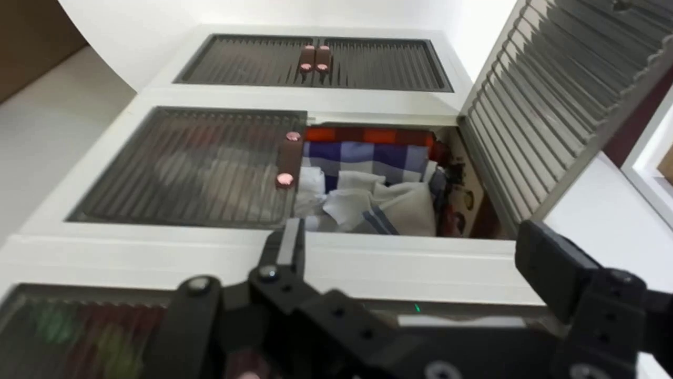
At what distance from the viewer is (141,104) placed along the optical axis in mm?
482

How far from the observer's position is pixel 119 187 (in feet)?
1.229

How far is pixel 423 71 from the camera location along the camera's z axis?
0.582 meters

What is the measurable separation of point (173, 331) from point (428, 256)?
23.3 cm

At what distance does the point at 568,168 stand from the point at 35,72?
1.515 metres

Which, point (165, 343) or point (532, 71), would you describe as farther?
point (532, 71)

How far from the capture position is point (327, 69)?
57.2cm

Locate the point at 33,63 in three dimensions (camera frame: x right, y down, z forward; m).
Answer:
(-0.962, -0.405, 1.225)

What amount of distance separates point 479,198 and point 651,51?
0.208 metres

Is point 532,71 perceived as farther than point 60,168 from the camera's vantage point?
No

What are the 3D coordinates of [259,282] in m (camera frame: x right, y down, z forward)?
(-0.022, 0.026, 0.111)

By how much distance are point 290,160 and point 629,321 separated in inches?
13.14

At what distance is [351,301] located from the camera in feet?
0.315

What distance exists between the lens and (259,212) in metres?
0.341

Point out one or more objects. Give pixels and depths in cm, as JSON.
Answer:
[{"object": "reddish-brown handle", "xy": [289, 158], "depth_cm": 39.9}]

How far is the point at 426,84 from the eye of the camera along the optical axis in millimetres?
545

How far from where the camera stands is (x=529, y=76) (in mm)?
357
